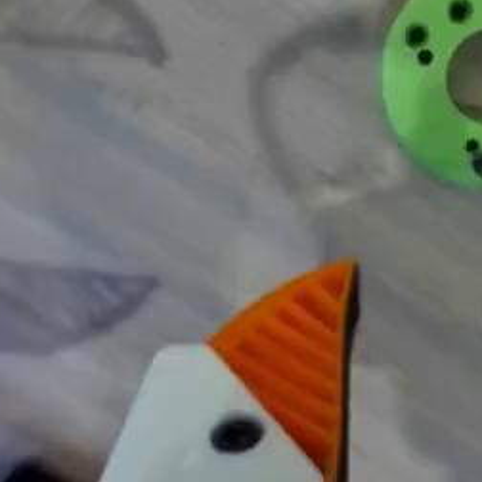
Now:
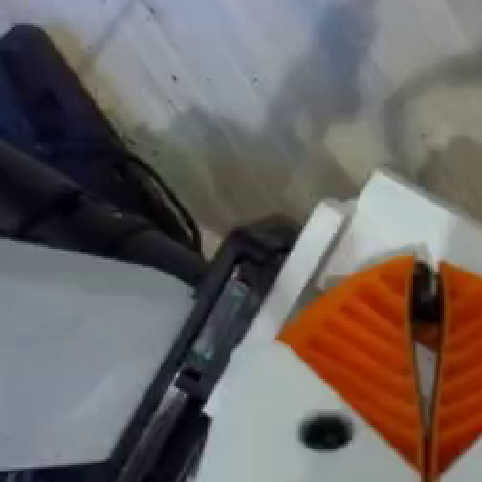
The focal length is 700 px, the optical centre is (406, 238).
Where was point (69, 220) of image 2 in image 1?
out of view
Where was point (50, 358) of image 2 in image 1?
out of view
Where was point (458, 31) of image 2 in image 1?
out of view
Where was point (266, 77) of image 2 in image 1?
out of view
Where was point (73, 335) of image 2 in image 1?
out of view
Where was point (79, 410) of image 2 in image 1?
out of view
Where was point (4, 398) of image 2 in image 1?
out of view
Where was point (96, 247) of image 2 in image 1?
out of view
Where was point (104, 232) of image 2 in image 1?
out of view
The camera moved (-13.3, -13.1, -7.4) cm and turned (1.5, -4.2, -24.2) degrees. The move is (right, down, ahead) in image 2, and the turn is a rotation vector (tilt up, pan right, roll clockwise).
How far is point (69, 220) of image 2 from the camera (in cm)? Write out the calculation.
Same point in image 1: out of view, so can't triangulate
Estimated depth ≈ 21.3 cm
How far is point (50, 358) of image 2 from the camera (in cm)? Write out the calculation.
Same point in image 1: out of view, so can't triangulate
Estimated depth ≈ 16.9 cm
